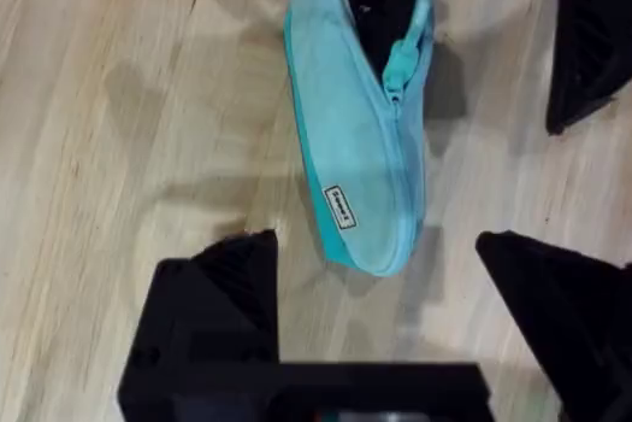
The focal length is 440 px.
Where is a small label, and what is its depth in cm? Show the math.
Location: (335, 194)
Endpoints: (331, 187), (349, 229)
Apparent span = sqrt((349 - 331)^2 + (229 - 187)^2) = 46 px
True span ≈ 3.3 cm
Distance = focal length * true span / apparent span = 440 * 3.3 / 46 = 31.6 cm
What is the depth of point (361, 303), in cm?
35.9
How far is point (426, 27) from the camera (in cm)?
28.0
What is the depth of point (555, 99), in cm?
19.2
